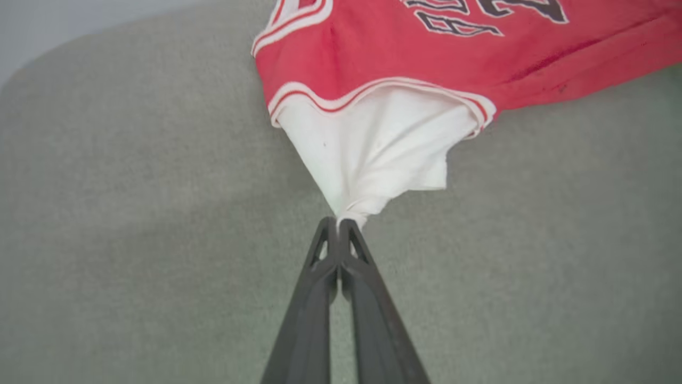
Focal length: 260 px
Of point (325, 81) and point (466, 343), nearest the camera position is point (466, 343).
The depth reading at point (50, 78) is 23.1 cm.
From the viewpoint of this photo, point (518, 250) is 19.0 cm away.
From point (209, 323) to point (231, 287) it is 2.8 cm.
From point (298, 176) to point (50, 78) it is 26.0 cm.
